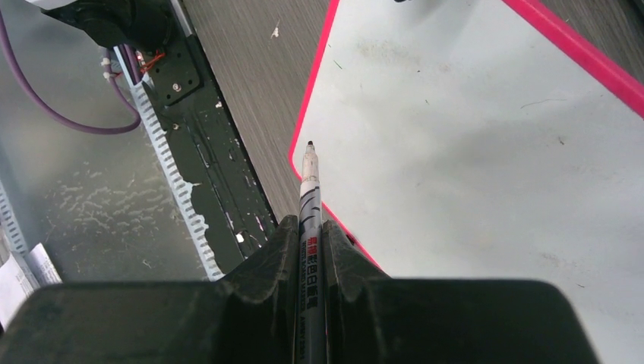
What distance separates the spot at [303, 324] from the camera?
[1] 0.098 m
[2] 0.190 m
[1] 0.098 m
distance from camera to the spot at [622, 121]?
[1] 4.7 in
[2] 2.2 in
[1] 4.7 in
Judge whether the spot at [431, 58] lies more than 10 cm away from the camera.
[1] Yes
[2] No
[1] Yes
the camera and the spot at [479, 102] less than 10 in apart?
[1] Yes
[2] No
[1] Yes
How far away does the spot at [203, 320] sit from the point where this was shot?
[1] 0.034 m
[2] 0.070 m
[1] 0.034 m
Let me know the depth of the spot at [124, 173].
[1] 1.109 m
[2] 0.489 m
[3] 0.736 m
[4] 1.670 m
[2] 0.489 m
